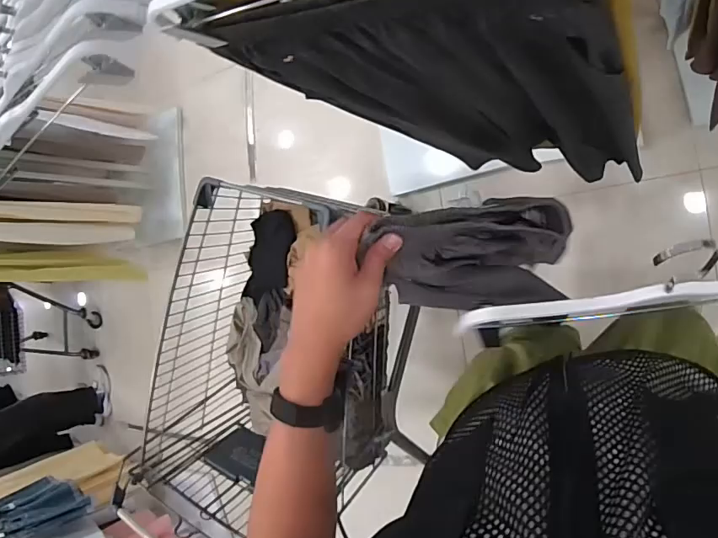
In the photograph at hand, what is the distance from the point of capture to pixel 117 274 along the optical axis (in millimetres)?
1892

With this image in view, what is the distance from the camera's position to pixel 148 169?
2.289 m

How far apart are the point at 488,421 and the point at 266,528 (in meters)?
0.234

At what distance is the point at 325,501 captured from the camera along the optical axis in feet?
1.560

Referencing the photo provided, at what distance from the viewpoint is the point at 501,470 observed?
1.127 ft

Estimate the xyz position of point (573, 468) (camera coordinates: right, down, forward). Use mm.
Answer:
(136, 139, 312)

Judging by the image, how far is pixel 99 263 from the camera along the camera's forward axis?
181.2cm

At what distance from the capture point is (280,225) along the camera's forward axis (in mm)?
1218

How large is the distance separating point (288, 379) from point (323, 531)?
0.160m

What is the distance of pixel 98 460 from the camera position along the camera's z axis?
2.080 meters

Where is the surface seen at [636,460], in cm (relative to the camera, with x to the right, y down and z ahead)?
(17.5, 13.4, 29.3)

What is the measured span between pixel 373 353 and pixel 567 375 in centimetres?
73.2

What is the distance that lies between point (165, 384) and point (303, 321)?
31.93 inches

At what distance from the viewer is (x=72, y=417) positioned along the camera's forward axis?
2.579 metres

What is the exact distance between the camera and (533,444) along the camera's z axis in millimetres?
350

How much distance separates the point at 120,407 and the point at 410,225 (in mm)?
2584

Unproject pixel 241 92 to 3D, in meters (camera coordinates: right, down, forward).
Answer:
(-0.490, -0.680, 1.954)
